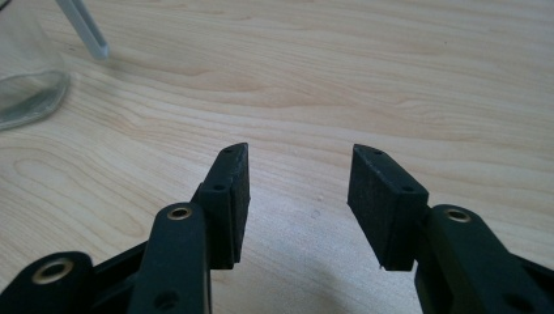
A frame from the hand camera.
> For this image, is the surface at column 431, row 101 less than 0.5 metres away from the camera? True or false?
true
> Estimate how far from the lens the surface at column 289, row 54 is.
0.240 metres from the camera.
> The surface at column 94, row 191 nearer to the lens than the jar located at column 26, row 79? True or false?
true
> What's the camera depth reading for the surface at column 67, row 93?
I'd say 0.214 metres.
